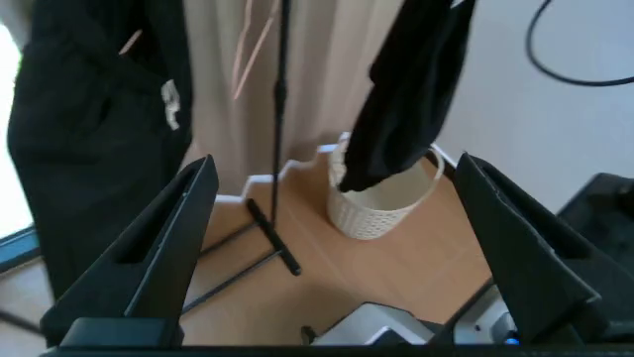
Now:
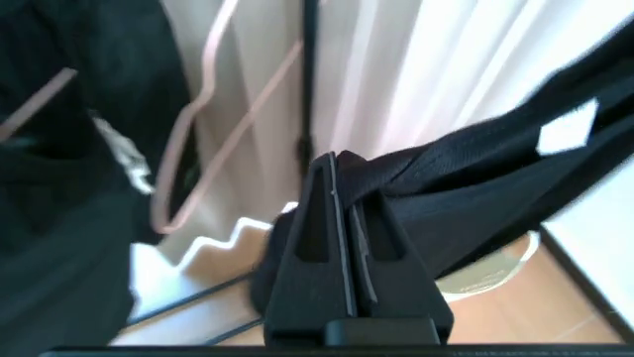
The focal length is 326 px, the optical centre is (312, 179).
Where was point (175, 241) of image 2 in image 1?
hidden
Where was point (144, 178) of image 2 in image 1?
[175, 113]
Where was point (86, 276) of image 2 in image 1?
[148, 184]
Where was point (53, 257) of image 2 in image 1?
[139, 158]
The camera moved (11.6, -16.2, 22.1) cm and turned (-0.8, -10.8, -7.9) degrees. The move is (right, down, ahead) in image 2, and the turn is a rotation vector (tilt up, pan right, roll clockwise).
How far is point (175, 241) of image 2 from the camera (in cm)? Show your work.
In image 1: hidden, so can't triangulate
Estimated depth ≈ 114.2 cm
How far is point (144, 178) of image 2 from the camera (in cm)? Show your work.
In image 1: (175, 113)
Lens distortion: small
Corrected for the turn = (175, 113) rotated by (0.8, 10.8, 7.9) degrees = (252, 99)
Shift in x = 252 - 144 = 108 px
Pixels from centre = 252 - 312 = -60 px
Depth = (focal length · move right - pixels from centre · move ahead) / shift = (326 · 11.6 - (-60) · 22.1) / 108 = (3781.6 - (-1326)) / 108 = 5107.6 / 108 = 47.3 cm
